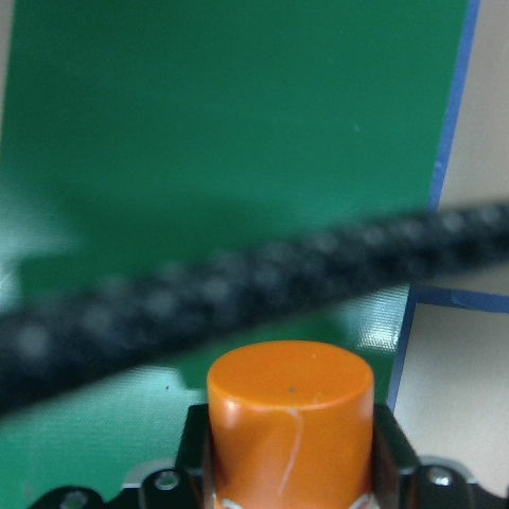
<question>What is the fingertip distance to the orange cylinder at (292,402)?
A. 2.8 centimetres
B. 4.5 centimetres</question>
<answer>B</answer>
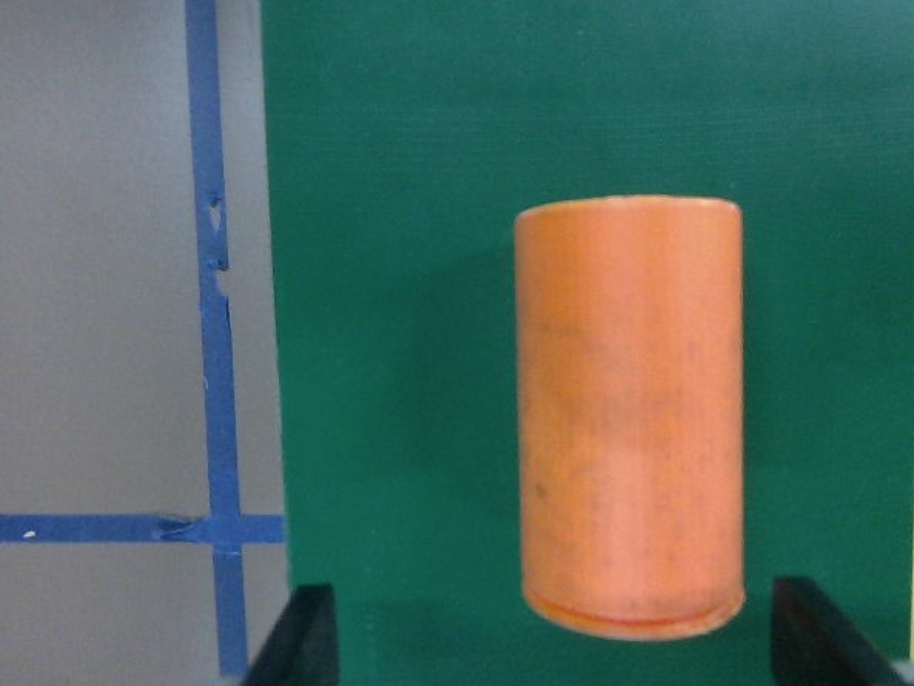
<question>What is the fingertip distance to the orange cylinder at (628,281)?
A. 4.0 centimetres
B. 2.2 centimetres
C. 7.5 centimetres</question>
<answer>C</answer>
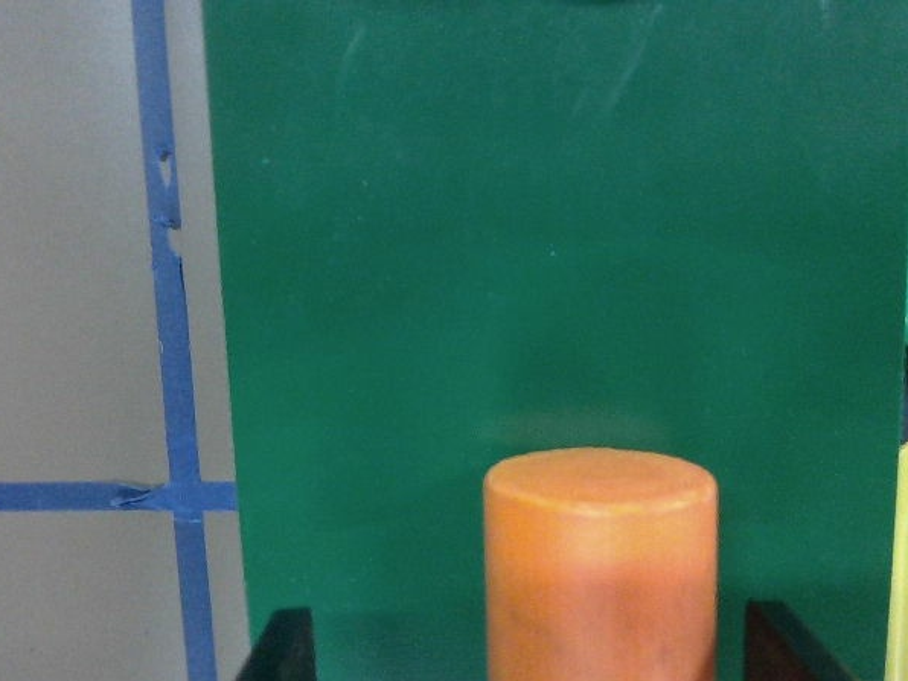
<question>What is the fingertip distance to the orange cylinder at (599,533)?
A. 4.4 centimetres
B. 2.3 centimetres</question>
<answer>A</answer>
